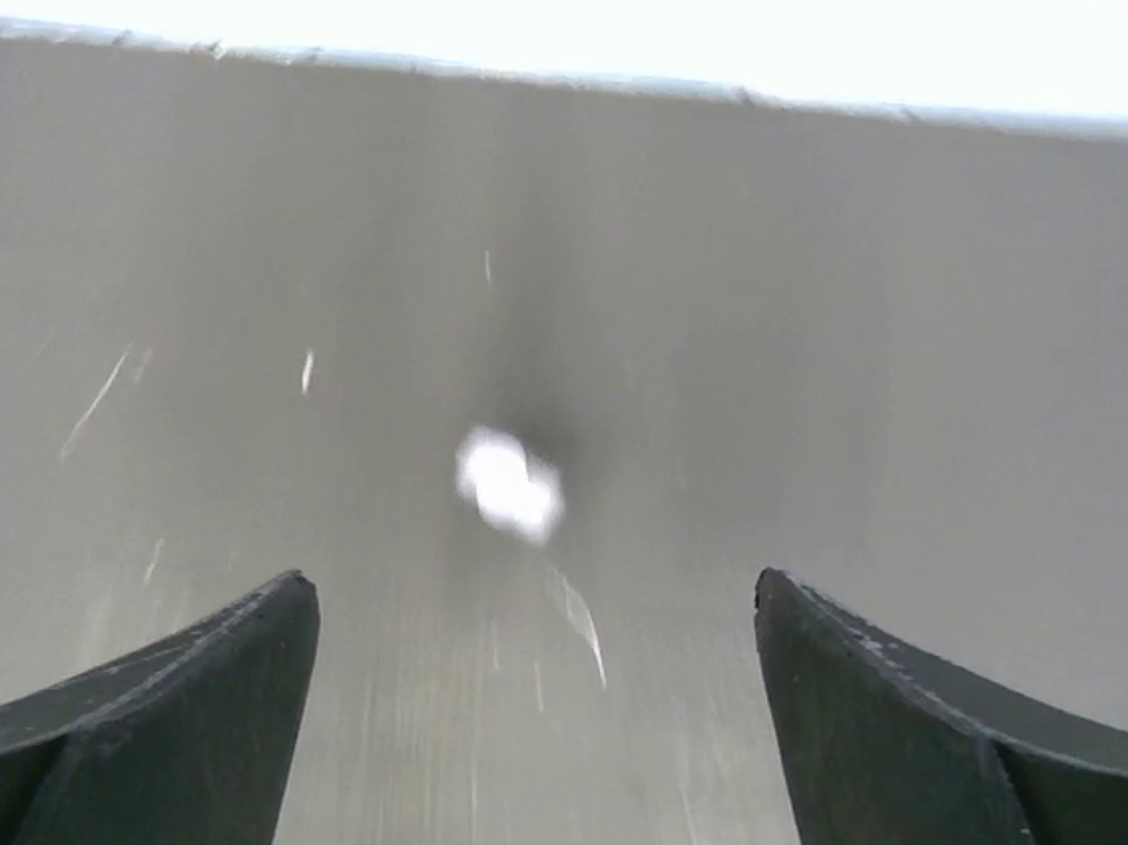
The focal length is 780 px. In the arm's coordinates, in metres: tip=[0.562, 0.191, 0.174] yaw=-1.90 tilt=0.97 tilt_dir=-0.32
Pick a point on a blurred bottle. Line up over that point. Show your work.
Blurred bottle: pixel (509, 485)
Where the gripper would land: (547, 573)
Gap right in the picture ≈ -0.014 m
Gap up in the picture ≈ 0.032 m
Picture right, in the arm's axes = (cos(yaw), sin(yaw)) = (cos(-1.90), sin(-1.90)) = (-0.323, -0.946)
Picture up, in the arm's axes = (-sin(yaw), cos(yaw)) = (0.946, -0.323)
Move = gap right × picture right + gap up × picture up = -0.014 × (-0.323, -0.946) + 0.032 × (0.946, -0.323) = (0.035, 0.003) m
Target = tip + move = (0.562, 0.191) + (0.035, 0.003) = (0.597, 0.194) m
Length of the move = √(0.035² + 0.003²) = 0.035 m
Lined up before moving (within 0.02 m)? 0.035 ≥ 0.02, so no
